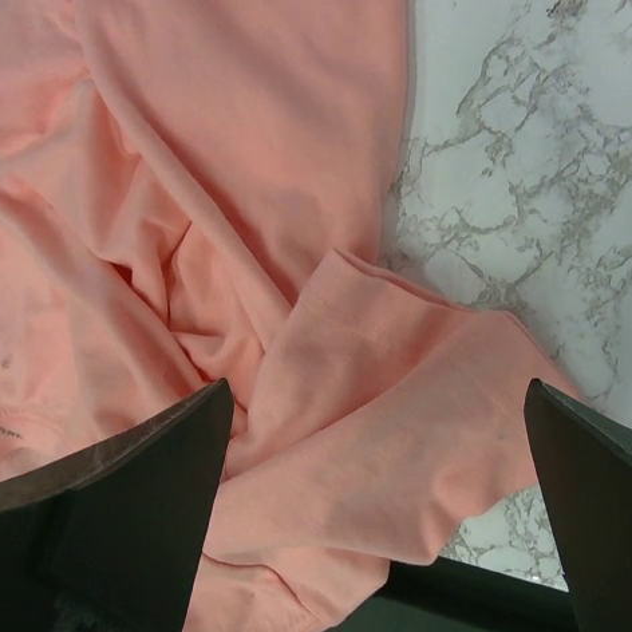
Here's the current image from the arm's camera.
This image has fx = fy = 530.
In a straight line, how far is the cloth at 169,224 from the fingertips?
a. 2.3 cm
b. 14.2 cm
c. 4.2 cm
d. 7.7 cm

b

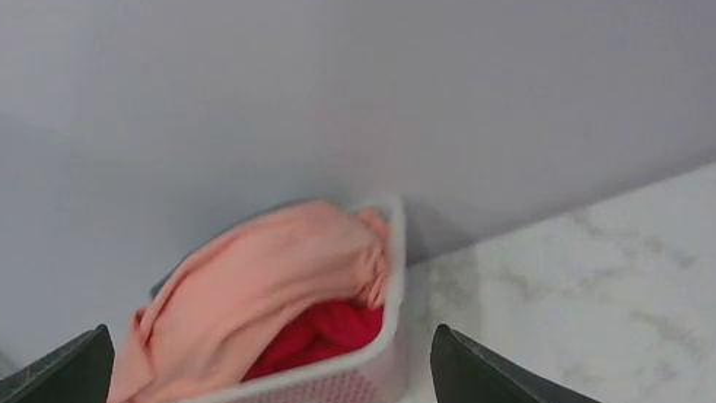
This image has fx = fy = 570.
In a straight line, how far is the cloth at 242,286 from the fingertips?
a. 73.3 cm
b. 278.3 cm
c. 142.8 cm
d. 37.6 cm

d

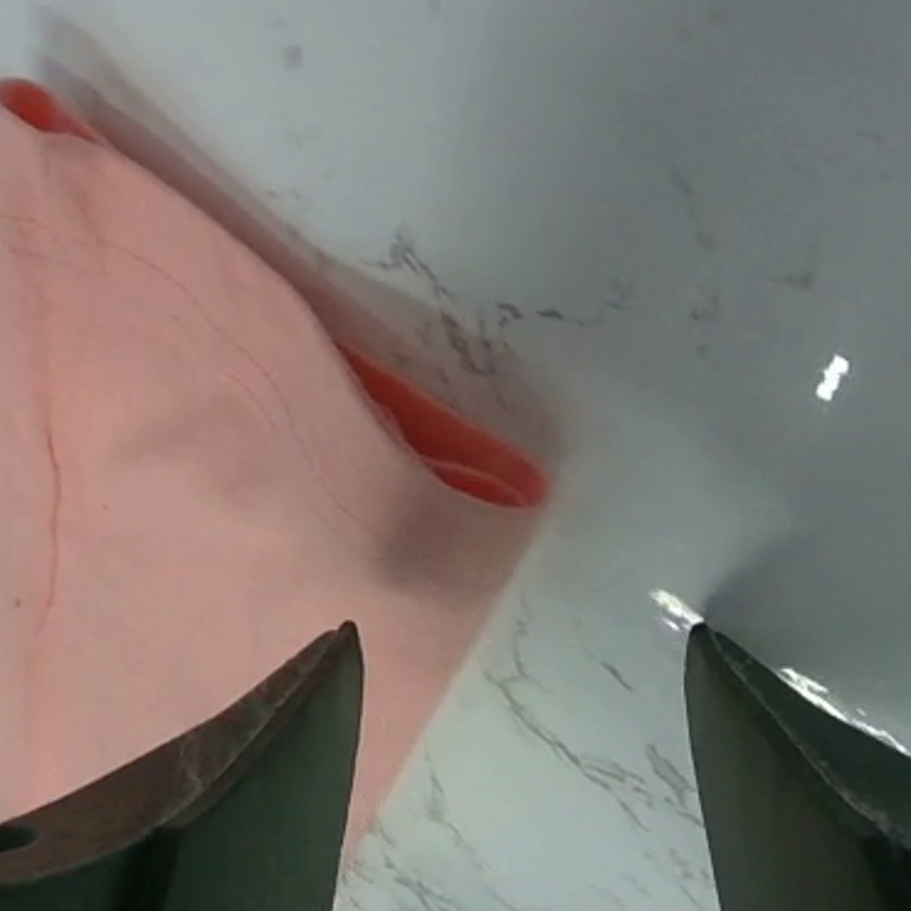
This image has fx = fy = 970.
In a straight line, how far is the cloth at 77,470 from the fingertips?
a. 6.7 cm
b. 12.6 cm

b

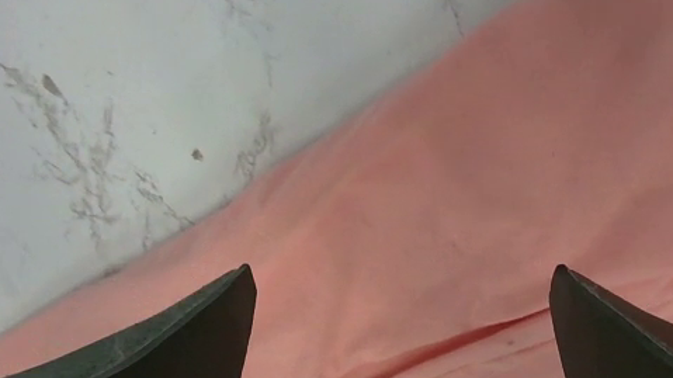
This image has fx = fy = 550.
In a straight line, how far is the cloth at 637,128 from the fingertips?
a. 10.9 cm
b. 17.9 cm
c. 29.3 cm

a

